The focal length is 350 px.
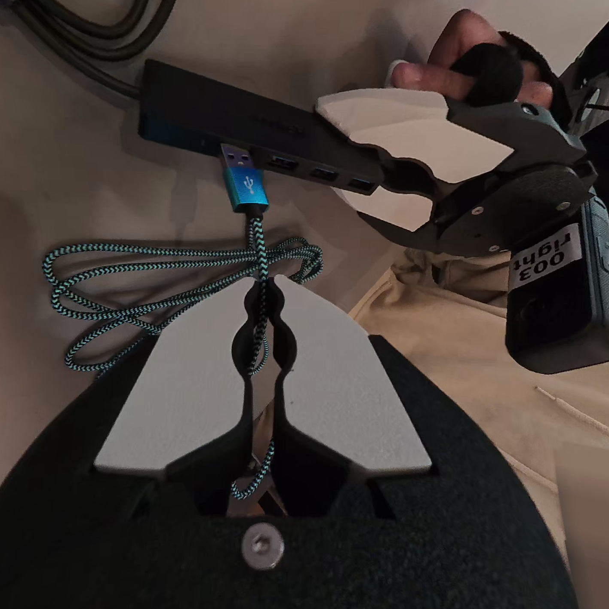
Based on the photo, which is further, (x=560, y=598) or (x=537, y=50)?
(x=537, y=50)

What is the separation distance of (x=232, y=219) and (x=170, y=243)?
0.04 meters

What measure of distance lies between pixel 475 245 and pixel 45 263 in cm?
23.4

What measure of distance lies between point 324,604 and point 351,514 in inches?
0.56

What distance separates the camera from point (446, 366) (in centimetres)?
46.0

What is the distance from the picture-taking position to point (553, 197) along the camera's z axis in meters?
0.19

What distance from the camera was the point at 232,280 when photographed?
0.718 feet

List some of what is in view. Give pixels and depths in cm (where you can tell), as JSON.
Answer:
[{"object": "black cord", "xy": [62, 10]}, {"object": "teal plug", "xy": [244, 187], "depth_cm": 12.7}, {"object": "teal braided cable", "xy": [257, 250]}, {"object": "black hub", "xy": [248, 124], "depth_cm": 13.7}]

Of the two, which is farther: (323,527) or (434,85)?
(434,85)

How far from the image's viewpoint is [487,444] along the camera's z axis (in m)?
0.07

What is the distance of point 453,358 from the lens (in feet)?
1.52

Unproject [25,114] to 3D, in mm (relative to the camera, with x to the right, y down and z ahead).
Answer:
(-99, -67, 111)

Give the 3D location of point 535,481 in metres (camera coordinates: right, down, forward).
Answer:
(0.230, 0.180, 0.383)

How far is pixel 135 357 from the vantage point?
0.08 m

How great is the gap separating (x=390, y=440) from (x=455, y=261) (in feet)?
1.73

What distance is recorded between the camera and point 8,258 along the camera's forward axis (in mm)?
128

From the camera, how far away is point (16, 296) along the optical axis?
13.6 centimetres

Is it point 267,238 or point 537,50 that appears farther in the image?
point 537,50
